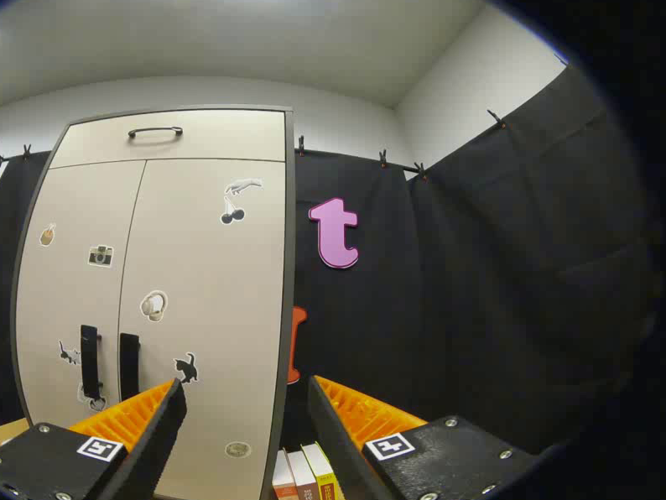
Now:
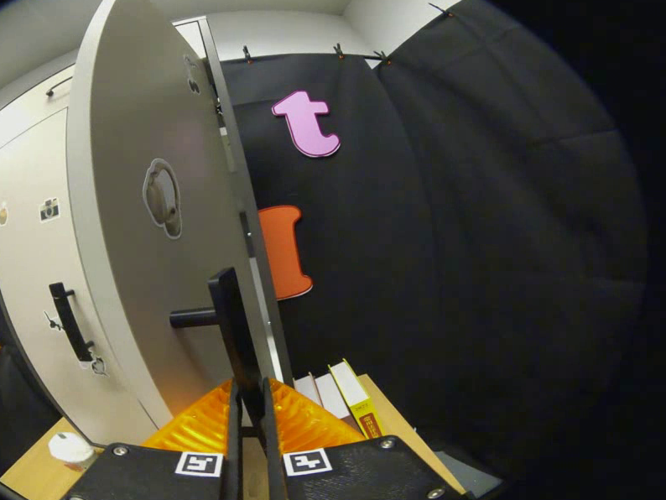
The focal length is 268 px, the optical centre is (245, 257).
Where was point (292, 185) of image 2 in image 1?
[309, 289]
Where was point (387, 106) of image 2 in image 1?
[409, 226]
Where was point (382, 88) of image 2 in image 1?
[410, 205]
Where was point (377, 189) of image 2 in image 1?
[381, 302]
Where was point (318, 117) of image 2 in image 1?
[346, 228]
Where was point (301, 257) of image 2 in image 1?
[295, 353]
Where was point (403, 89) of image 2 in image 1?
[430, 208]
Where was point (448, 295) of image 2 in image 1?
[421, 404]
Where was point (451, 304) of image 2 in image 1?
[423, 411]
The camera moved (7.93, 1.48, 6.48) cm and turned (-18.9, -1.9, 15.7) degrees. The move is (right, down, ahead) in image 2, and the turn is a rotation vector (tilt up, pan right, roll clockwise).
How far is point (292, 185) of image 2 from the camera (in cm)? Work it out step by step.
Same point in image 1: (309, 289)
Lens distortion: too large to triangulate
Depth by eye ≈ 84.6 cm
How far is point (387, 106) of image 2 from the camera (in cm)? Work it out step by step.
Same point in image 1: (409, 226)
Lens distortion: too large to triangulate
Depth by eye ≈ 77.7 cm
